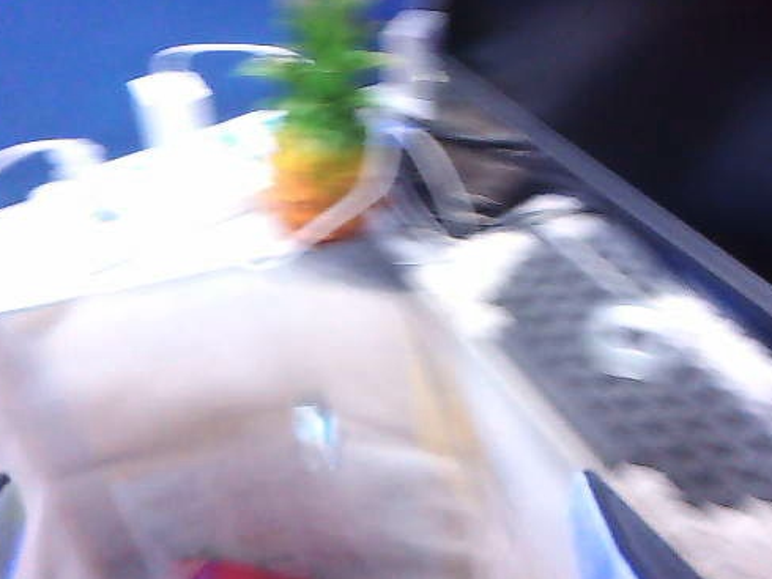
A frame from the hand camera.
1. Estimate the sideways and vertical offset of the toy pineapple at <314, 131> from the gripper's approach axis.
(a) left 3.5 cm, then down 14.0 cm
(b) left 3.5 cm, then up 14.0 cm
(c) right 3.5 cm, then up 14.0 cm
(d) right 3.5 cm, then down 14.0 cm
(a) left 3.5 cm, then down 14.0 cm
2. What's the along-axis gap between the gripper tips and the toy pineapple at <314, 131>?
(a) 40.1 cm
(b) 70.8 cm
(a) 40.1 cm
